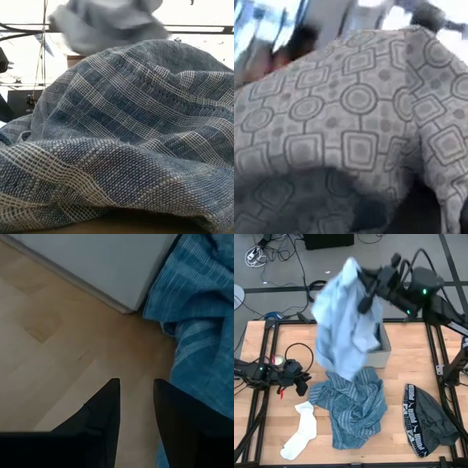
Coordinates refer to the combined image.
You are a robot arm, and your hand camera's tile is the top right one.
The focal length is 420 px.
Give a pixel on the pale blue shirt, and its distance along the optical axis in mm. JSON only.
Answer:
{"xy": [411, 172], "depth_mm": 97}

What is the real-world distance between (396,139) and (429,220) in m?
0.022

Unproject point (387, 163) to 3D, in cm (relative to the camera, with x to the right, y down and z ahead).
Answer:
(0.8, 1.0, 9.4)

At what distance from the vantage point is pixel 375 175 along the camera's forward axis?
0.093 metres

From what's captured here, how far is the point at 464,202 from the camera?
3.46 inches

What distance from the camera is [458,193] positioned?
0.291ft

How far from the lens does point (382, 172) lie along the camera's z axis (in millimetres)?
93

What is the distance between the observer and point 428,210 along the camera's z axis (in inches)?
3.35

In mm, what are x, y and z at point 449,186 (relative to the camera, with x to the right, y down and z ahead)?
(21, 15, 88)

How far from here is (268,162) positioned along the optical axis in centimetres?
9.9

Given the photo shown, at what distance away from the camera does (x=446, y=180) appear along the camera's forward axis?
0.088 metres

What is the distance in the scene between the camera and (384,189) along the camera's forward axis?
9.3 cm
